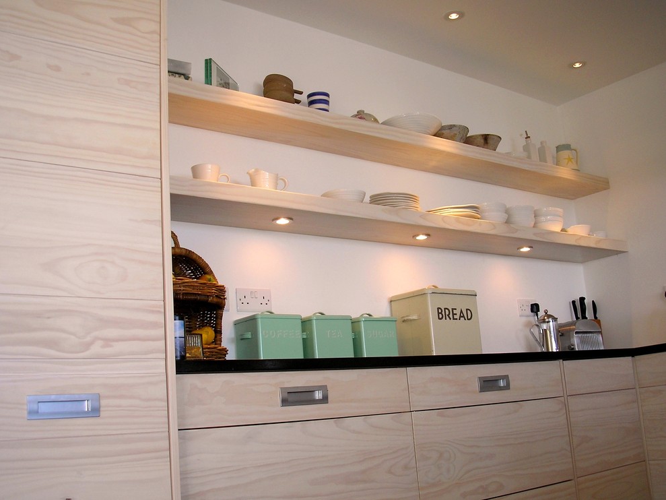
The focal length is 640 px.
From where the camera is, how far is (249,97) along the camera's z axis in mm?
2514

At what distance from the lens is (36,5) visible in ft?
5.44

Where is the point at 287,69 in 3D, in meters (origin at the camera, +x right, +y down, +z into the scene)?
(-0.21, -0.85, 2.99)

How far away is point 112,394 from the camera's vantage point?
1.55 meters

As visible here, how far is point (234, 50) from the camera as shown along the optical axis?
2.84 meters

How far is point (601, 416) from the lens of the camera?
2854mm

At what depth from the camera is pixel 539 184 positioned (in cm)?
376

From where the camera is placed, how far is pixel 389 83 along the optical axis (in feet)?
11.1

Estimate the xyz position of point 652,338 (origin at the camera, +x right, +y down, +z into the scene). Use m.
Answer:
(1.81, 0.50, 3.61)

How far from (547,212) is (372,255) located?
1.08 metres

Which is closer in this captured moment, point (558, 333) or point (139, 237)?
point (139, 237)

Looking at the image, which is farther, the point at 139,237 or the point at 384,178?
the point at 384,178

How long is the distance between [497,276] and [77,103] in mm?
2514

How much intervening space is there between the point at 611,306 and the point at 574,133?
1.14 meters

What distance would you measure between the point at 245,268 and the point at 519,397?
1225 mm

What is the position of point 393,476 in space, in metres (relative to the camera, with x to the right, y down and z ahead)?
(0.20, 0.73, 2.07)

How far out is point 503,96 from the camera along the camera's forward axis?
12.9 ft

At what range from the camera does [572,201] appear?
413 cm

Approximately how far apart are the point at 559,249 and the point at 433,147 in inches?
41.9

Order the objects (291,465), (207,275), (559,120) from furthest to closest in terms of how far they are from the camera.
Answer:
(559,120), (207,275), (291,465)

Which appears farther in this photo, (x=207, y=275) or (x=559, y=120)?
(x=559, y=120)

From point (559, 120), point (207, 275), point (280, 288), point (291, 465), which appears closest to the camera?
point (291, 465)

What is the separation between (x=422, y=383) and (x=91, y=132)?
4.43 ft
